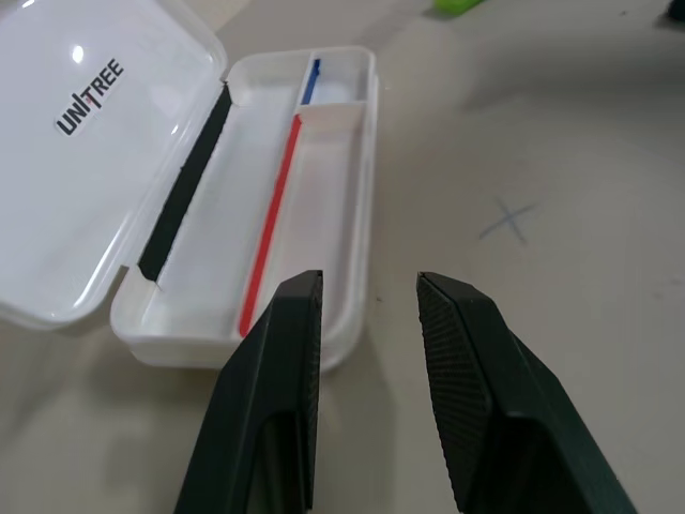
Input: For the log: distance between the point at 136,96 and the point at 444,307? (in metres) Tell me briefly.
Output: Measured point to point, the point at 136,96 and the point at 444,307 are 0.184 metres apart.
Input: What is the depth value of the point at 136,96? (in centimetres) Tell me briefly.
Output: The camera is separated from the point at 136,96 by 19.6 centimetres.
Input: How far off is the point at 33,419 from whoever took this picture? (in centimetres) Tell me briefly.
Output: The camera is separated from the point at 33,419 by 14.4 centimetres.
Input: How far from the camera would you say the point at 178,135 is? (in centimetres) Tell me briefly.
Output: Seen from the camera, the point at 178,135 lies at a depth of 20.7 centimetres.
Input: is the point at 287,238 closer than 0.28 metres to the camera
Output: yes
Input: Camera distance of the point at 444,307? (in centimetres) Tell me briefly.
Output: The point at 444,307 lies at roughly 8.0 centimetres from the camera.
